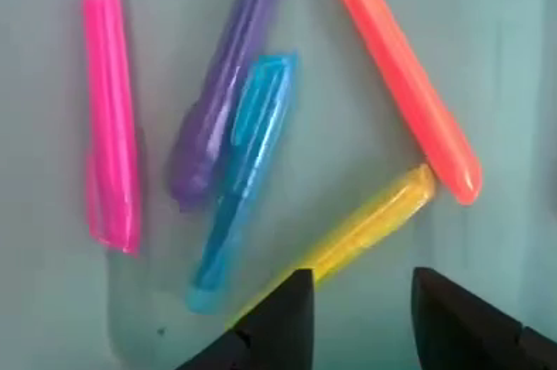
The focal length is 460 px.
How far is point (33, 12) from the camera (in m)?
0.142
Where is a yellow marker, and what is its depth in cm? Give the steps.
Location: (358, 233)
Edge pixels: (326, 234), (348, 264)
Size in pixels = sqrt((348 - 326)**2 + (264 - 234)**2) = 37 px
True size ~ 1.3 cm
Depth = focal length * true size / size in pixels = 460 * 1.3 / 37 = 16.2 cm
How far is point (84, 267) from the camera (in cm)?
15.3
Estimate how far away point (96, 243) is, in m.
0.153
